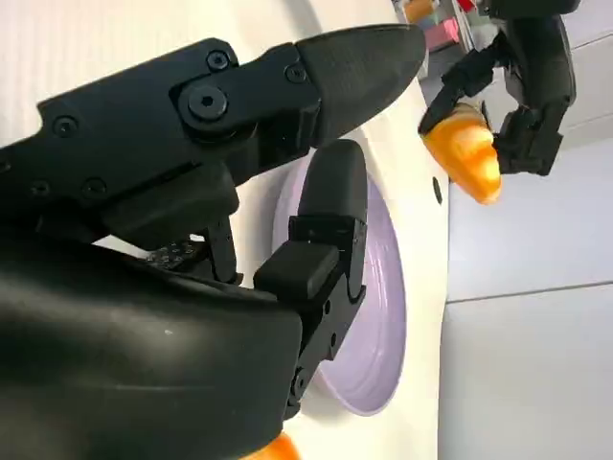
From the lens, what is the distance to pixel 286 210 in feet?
0.850

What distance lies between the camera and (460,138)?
0.339 m

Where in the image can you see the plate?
(369, 316)
